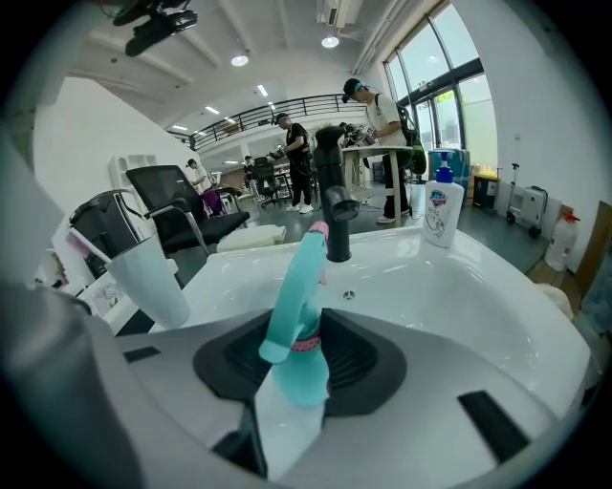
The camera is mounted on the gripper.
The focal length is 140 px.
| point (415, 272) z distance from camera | 0.18 m |
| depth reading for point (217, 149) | 4.47 m |
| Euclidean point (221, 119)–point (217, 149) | 1.24 m |
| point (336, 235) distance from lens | 0.23 m |
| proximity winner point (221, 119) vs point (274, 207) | point (274, 207) |
